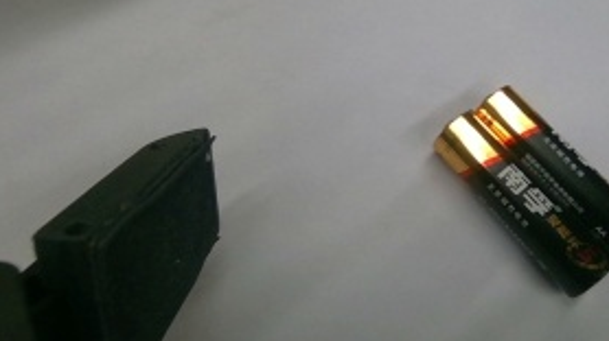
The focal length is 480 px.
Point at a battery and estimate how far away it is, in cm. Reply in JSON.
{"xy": [557, 241], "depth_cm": 11.0}
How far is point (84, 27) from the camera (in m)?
0.13
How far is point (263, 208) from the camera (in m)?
0.11
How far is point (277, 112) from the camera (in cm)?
12.6
